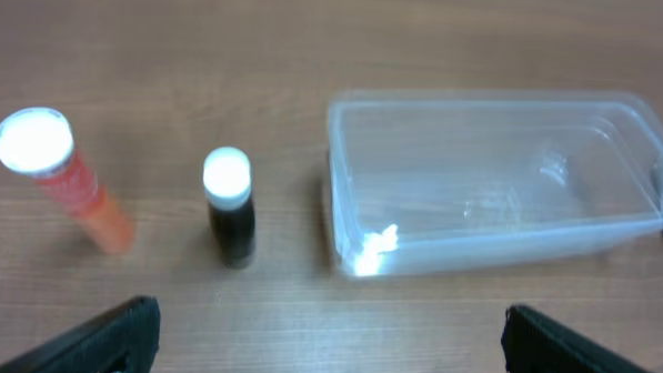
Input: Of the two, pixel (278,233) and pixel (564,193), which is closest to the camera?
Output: Pixel (278,233) is nearer the lens.
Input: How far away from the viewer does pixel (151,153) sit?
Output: The camera is 34.9cm from pixel (151,153).
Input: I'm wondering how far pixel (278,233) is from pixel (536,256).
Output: About 25.2cm apart.
